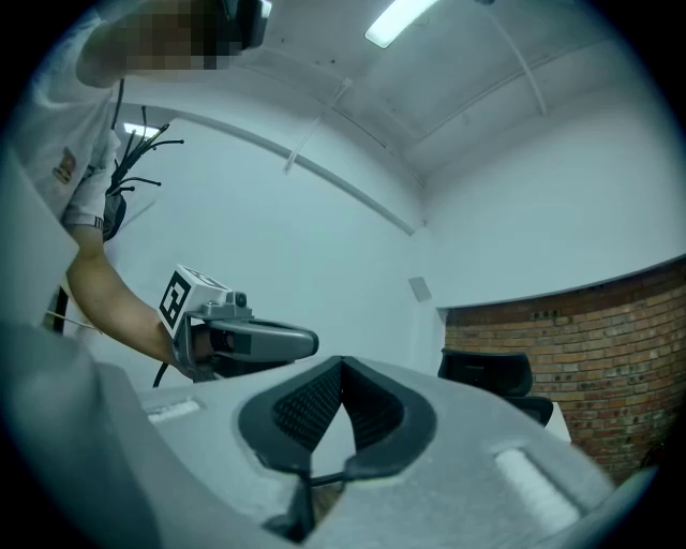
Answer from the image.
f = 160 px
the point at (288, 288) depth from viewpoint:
0.901 meters
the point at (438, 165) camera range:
1.751 meters
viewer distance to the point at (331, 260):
1.086 meters
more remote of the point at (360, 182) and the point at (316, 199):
The point at (360, 182)
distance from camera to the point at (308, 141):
1.129 meters
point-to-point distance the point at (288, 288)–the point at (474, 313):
1.471 meters
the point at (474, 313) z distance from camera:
1.151 meters
